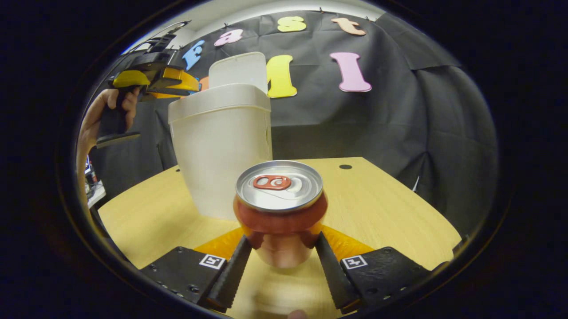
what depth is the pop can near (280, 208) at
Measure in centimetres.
7 cm
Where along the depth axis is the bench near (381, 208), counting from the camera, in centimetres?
27 cm
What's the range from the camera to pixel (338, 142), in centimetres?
66 cm
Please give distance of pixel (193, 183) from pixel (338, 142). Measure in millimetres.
633 mm
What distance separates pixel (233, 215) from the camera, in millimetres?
286 mm
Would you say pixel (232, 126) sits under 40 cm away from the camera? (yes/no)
yes
